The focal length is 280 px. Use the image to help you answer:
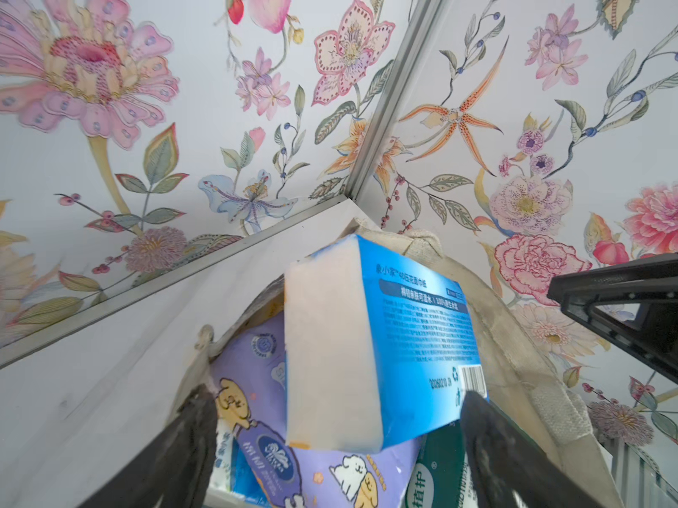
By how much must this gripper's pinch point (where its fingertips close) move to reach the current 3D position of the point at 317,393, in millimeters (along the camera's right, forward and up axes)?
(-11, 39, -13)

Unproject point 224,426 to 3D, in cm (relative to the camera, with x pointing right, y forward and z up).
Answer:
(-7.1, 18.0, -10.0)

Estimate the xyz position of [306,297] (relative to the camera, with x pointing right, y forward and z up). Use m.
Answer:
(-0.018, 0.155, -0.022)

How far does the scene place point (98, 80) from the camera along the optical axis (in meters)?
0.264

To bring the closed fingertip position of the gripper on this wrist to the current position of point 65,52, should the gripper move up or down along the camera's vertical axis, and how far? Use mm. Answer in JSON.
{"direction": "up", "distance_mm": 207}

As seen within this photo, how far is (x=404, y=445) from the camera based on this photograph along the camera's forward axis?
192 mm

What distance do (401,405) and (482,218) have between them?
1.743 ft

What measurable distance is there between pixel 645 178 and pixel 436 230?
332mm

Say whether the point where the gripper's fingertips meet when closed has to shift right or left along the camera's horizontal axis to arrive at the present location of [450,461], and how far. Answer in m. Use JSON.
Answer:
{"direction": "right", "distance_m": 0.072}

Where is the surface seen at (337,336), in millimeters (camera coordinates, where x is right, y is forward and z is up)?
(0, 135, -36)

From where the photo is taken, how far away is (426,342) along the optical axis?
152 mm

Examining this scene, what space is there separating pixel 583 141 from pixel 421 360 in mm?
475

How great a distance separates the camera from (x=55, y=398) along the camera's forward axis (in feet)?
1.113

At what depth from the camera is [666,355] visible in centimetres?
17.6

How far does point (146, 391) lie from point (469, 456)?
41.4 cm

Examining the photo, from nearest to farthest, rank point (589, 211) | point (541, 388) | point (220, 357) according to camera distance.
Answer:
point (220, 357)
point (541, 388)
point (589, 211)

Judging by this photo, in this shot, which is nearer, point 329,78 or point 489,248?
point 329,78

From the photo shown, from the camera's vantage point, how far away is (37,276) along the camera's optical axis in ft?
1.126

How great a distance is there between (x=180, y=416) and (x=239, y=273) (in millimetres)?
441

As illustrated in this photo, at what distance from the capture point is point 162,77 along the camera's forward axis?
11.75 inches

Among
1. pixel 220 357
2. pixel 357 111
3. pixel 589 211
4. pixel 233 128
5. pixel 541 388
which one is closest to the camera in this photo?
pixel 220 357

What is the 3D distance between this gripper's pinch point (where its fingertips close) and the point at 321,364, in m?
0.042

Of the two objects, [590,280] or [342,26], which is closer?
[590,280]

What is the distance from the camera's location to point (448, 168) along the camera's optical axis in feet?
1.888

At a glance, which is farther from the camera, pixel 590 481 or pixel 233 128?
pixel 233 128

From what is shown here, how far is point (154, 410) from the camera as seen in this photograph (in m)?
0.362

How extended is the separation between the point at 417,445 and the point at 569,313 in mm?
135
